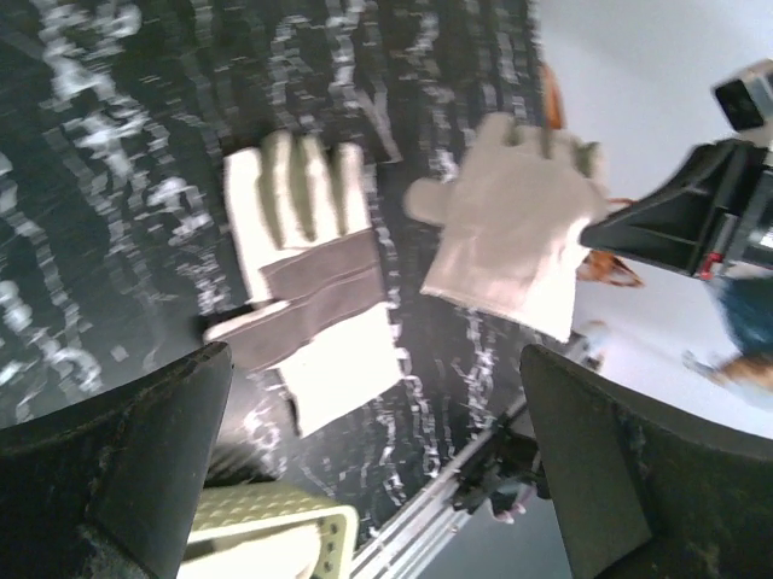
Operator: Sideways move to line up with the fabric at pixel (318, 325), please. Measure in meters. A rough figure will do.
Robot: 0.05 meters left, roughly.
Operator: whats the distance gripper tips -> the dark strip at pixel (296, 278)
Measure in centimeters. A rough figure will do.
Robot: The dark strip at pixel (296, 278) is 26 centimeters away.
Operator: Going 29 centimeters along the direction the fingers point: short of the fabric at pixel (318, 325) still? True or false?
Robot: false
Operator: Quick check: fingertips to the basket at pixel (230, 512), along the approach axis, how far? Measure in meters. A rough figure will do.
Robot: About 0.01 meters, forward only.
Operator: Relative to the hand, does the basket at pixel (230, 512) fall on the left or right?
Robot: Left, that's it.
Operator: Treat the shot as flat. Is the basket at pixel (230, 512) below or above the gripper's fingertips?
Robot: In the shot, the basket at pixel (230, 512) is below the gripper's fingertips.
